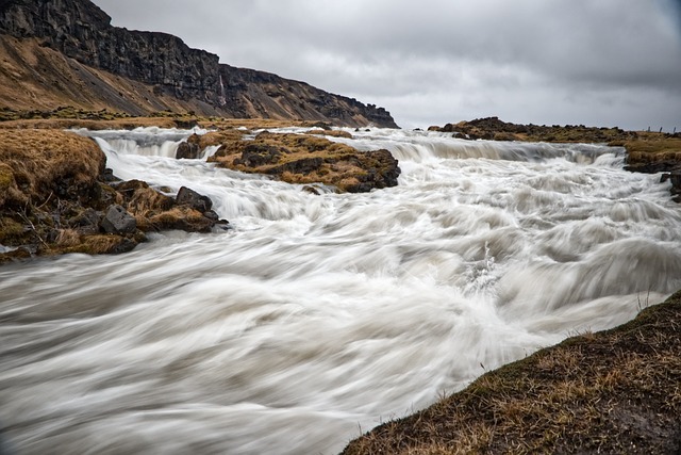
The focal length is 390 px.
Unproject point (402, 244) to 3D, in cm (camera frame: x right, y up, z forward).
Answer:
(178, -49, 1120)

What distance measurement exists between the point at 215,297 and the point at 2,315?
12.2ft

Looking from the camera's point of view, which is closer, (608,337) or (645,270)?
(608,337)

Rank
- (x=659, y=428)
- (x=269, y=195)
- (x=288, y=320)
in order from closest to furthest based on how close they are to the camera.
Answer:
(x=659, y=428) → (x=288, y=320) → (x=269, y=195)

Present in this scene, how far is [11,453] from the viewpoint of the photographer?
3787 mm

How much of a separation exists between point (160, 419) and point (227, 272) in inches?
213

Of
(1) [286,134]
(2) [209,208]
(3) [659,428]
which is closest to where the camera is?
(3) [659,428]

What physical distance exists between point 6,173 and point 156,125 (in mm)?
53386

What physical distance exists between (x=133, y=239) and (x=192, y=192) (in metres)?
3.23

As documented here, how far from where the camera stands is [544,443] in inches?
104

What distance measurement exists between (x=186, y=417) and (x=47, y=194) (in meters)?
10.1

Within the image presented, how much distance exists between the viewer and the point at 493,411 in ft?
10.2

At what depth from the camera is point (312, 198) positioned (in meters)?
17.9

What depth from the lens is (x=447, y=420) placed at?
3.21m

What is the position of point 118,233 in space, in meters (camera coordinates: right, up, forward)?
(-6.25, -0.18, 11.03)

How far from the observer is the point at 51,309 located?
7637mm

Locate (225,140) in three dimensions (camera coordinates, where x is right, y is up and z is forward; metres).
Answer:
(-9.47, 7.15, 32.12)

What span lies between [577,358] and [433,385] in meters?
1.67

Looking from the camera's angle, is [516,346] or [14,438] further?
[516,346]

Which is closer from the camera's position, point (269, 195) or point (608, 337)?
point (608, 337)

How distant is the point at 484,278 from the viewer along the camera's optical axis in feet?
27.2

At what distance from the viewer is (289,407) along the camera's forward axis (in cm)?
457

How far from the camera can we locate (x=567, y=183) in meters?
20.5
